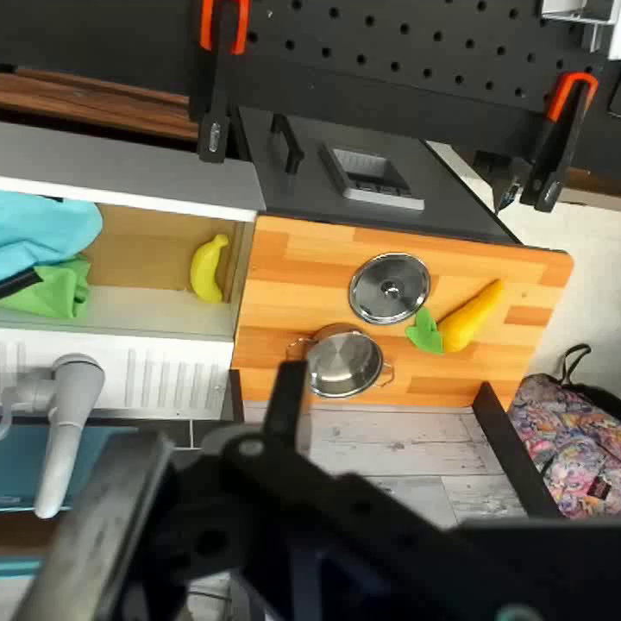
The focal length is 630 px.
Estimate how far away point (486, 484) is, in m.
0.765
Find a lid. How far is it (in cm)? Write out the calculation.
Position in the image: (390, 283)
Edges: (349, 288), (429, 288)
Apparent span = 429 − 349 = 80 px
True span ≈ 9.3 cm
Depth = focal length × true span / apparent span = 630 × 9.3 / 80 = 73.2 cm
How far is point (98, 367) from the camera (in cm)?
69.2
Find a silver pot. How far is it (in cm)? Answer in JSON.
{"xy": [344, 354], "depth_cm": 75.3}
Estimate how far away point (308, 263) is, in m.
0.680
